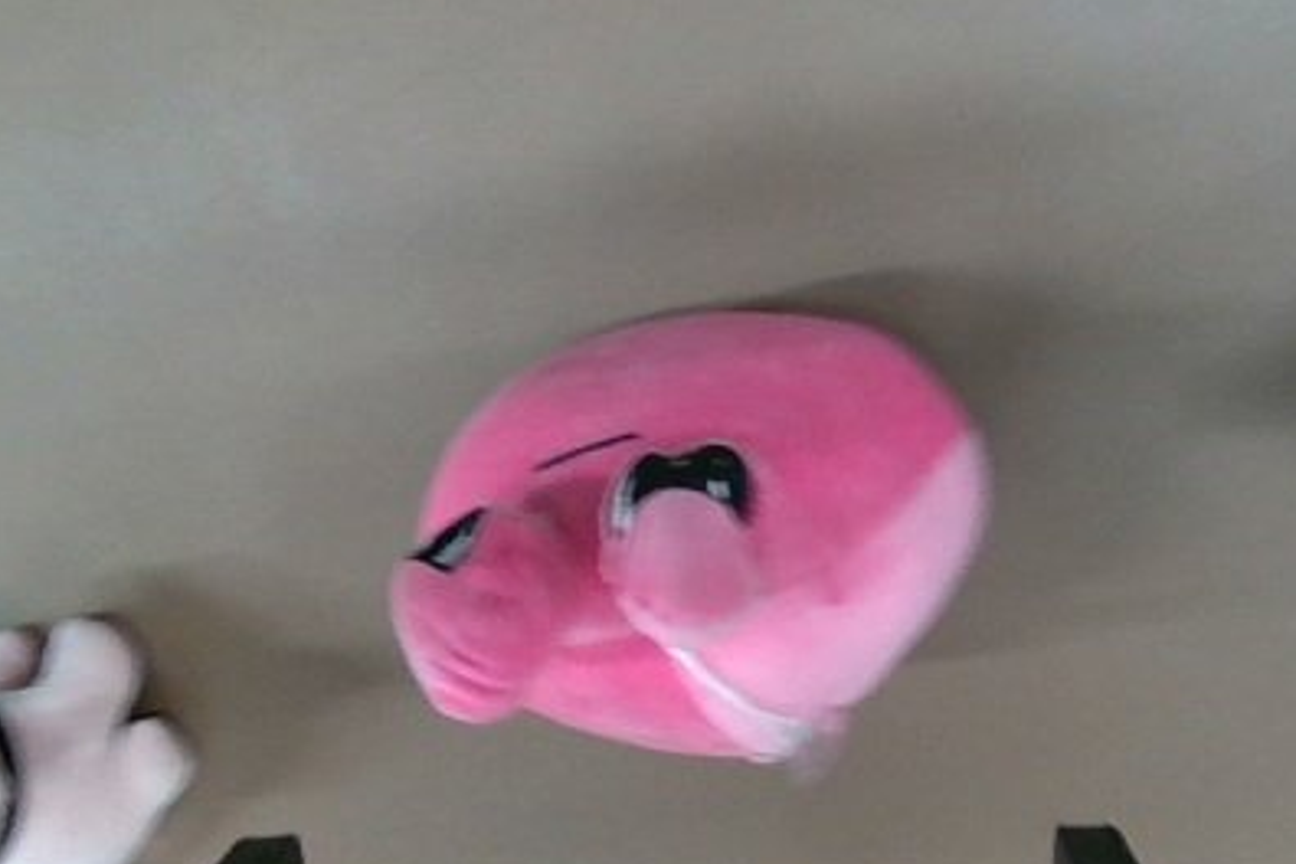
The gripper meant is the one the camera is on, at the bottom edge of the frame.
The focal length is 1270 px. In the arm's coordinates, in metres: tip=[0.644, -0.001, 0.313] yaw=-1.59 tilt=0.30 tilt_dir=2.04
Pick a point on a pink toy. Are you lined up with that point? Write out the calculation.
Pink toy: at (698, 531)
Going straight down, the gripper lands at: (959, 338)
Error right in the image ≈ -0.040 m
Error up in the image ≈ -0.008 m
Image right, in the arm's axes = (cos(yaw), sin(yaw)) = (cos(-1.59), sin(-1.59)) = (-0.019, -1.000)
Image up, in the arm's axes = (-sin(yaw), cos(yaw)) = (1.000, -0.019)
Move = error right × image right + error up × image up = -0.040 × (-0.019, -1.000) + (-0.008) × (1.000, -0.019) = (-0.007, 0.040) m
New position = tip + move = (0.644, -0.001) + (-0.007, 0.040) = (0.637, 0.039) m
Distance to move = √((-0.007)² + 0.040²) = 0.041 m
Lined up (within 0.02 m)? 0.041 ≥ 0.02, so no
